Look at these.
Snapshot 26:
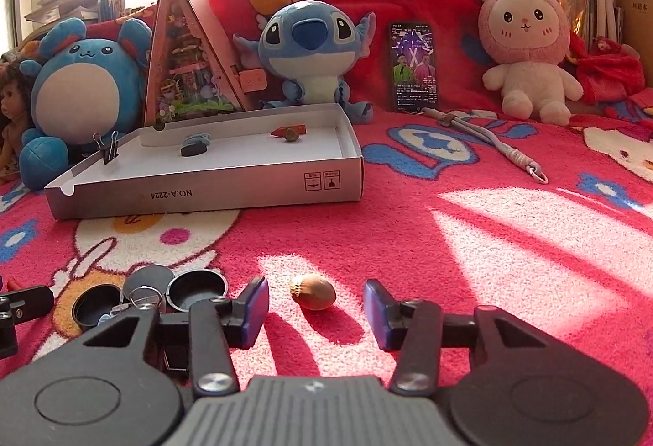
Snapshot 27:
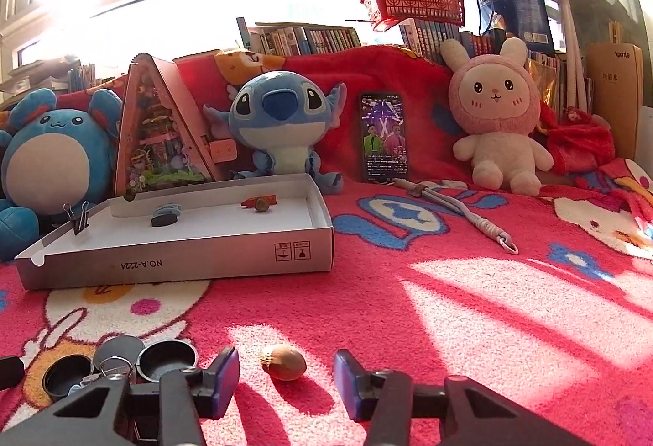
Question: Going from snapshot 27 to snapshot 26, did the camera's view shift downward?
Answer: yes

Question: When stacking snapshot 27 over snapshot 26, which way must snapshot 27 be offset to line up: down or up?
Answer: up

